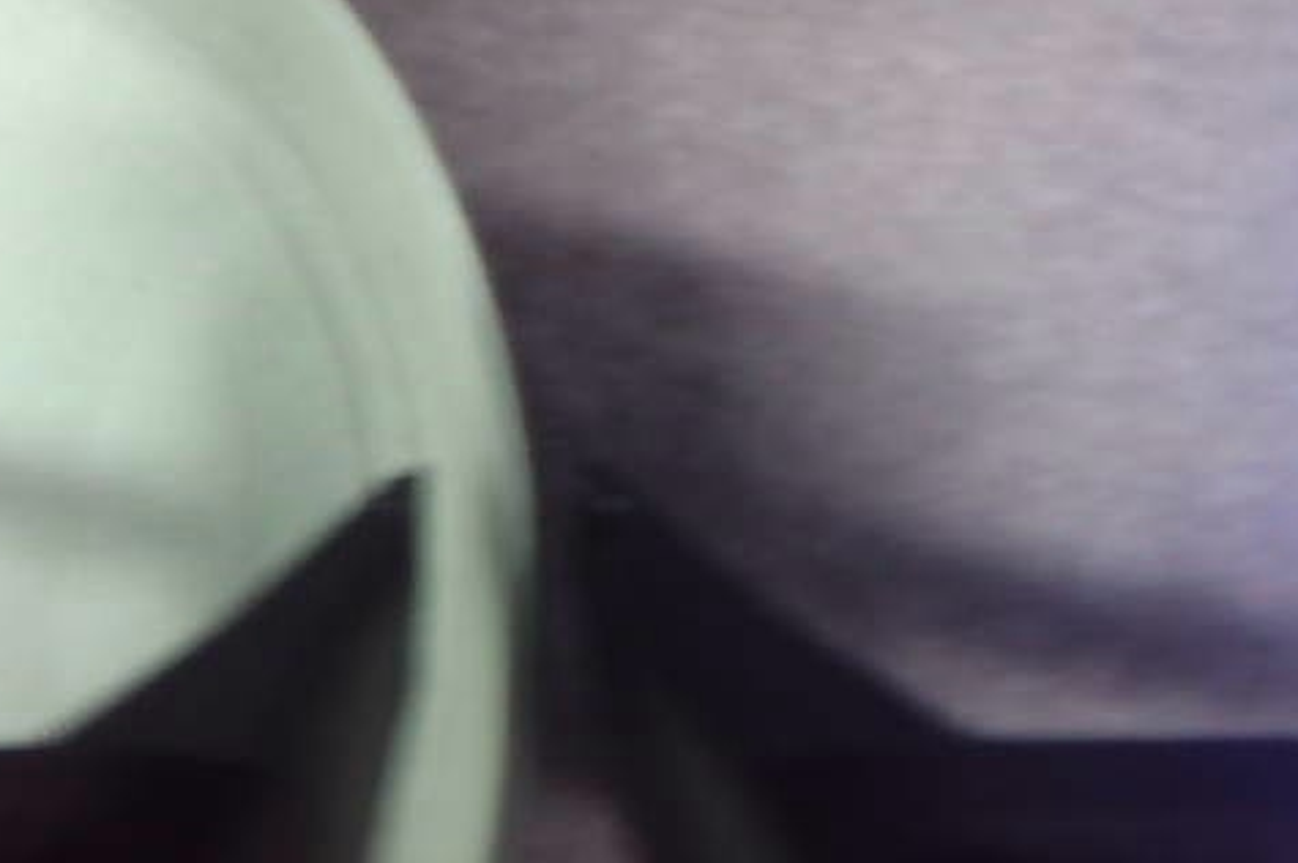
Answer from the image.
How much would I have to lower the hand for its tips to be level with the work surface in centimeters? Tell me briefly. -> The tips are 2.4 cm up.
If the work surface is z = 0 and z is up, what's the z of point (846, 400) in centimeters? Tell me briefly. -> Its height is 0.0 cm.
